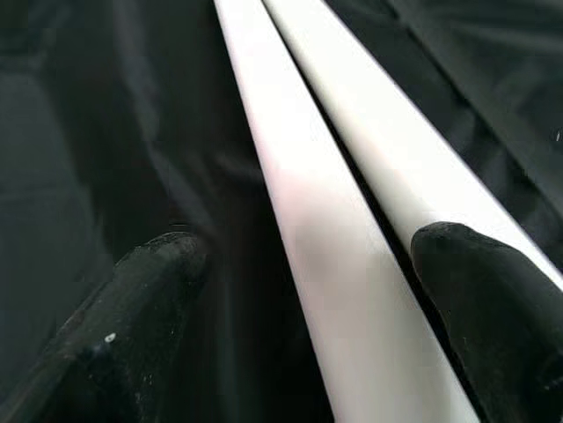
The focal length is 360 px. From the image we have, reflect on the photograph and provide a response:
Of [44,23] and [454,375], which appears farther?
[44,23]

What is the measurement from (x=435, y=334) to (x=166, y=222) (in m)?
0.116

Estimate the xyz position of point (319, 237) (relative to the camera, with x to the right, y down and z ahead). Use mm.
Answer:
(12, 10, 117)

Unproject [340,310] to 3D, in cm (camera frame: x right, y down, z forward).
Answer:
(1.7, 3.0, 10.2)

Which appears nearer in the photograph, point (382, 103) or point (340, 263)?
point (340, 263)

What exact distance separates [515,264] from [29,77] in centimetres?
27.1

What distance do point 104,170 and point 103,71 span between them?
9.0 cm

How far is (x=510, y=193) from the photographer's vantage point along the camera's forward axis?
17.7cm

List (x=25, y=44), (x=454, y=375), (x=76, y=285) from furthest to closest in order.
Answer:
(x=25, y=44) → (x=76, y=285) → (x=454, y=375)

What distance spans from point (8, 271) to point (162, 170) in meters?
0.076

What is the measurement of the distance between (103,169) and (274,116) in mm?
91

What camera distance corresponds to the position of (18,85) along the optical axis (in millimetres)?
216

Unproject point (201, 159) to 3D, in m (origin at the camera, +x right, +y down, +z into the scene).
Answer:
(-0.041, -0.025, 0.183)

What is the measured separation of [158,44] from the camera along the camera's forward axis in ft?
0.811

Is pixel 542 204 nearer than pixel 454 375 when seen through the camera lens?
No

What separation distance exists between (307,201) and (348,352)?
53 mm

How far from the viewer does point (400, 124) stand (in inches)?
5.88

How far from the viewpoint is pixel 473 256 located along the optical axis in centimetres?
7.5

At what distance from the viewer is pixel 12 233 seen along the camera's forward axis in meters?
0.154

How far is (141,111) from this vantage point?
0.205 m

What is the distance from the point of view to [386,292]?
104 millimetres

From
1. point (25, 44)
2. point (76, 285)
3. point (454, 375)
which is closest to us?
point (454, 375)

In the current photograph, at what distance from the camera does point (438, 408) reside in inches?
3.37
